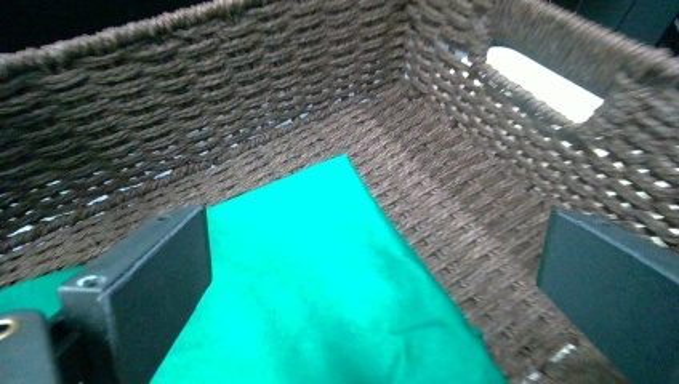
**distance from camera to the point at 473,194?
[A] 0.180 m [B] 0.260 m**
B

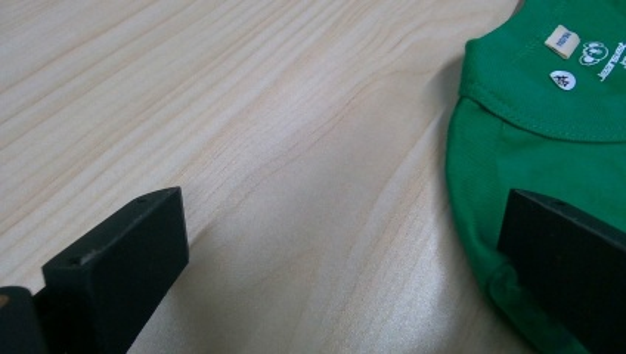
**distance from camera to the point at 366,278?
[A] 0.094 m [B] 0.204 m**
A

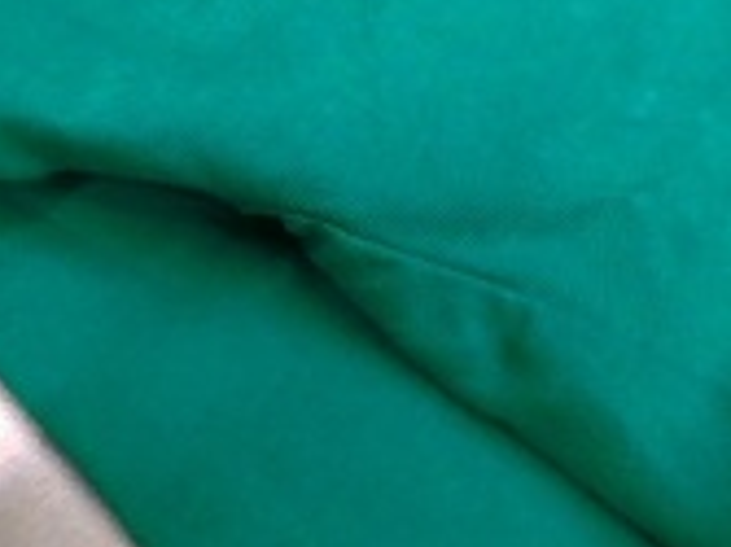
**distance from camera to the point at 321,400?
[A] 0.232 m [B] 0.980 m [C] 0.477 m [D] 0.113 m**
D

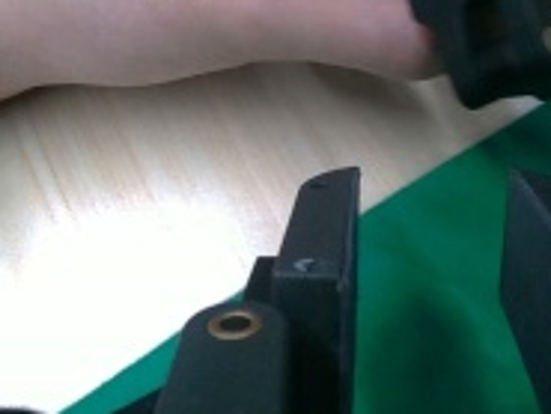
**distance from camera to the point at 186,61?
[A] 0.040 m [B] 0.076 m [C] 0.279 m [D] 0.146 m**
D

